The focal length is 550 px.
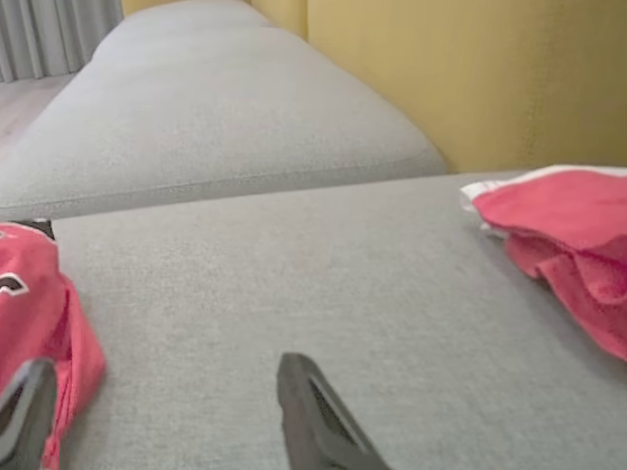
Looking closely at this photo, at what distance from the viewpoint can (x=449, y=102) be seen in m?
0.718

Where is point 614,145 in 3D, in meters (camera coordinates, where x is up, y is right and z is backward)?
(0.077, 0.268, -0.614)

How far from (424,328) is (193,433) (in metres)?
0.120

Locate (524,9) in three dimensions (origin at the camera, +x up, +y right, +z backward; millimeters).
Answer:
(197, 180, -595)

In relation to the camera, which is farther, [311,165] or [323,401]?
[311,165]

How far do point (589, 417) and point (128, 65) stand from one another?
103.6 centimetres

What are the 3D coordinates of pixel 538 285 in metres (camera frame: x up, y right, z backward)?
(-0.027, 0.108, -0.311)

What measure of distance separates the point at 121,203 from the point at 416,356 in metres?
0.422

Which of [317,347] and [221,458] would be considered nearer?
[221,458]

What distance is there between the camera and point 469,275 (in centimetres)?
31.8

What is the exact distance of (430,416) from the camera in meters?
0.221

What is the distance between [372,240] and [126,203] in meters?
0.327

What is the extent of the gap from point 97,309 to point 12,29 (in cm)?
365.4

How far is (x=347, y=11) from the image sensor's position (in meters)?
1.172

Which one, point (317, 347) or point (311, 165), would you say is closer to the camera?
point (317, 347)

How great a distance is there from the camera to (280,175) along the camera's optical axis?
612mm

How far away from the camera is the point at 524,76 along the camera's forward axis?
609 mm

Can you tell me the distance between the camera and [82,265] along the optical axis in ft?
1.047

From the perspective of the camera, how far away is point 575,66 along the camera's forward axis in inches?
23.02

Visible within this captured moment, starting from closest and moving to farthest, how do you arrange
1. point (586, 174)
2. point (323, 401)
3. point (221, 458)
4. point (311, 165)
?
point (323, 401), point (221, 458), point (586, 174), point (311, 165)

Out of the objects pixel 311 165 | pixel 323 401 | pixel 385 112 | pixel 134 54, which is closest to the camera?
pixel 323 401

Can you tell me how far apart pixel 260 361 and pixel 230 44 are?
1087 mm

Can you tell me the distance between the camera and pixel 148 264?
322 millimetres
